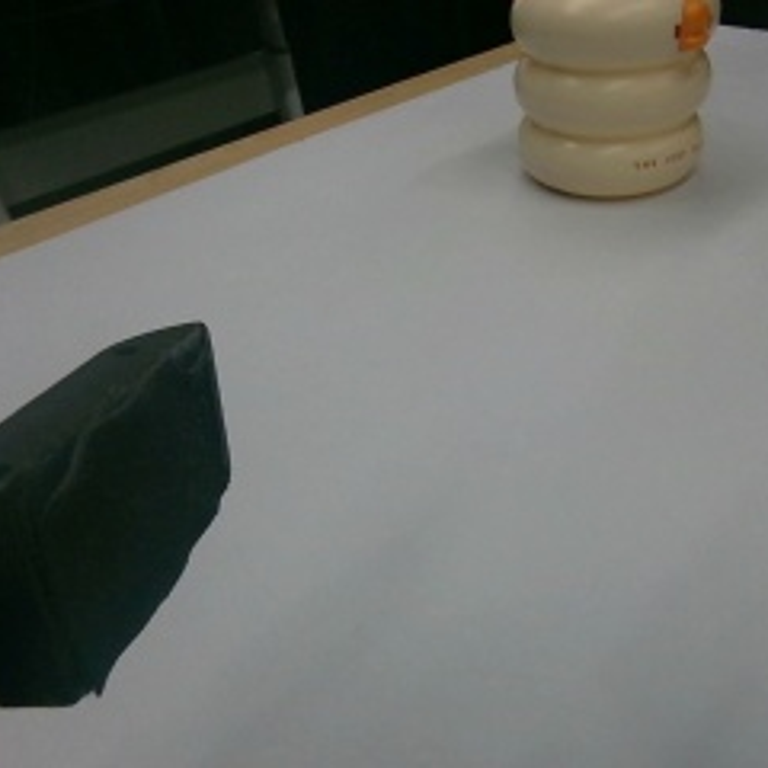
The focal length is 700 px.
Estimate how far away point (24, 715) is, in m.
0.169
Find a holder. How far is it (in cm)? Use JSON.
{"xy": [612, 100], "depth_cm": 34.1}
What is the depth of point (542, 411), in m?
0.246
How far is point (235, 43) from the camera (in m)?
1.809
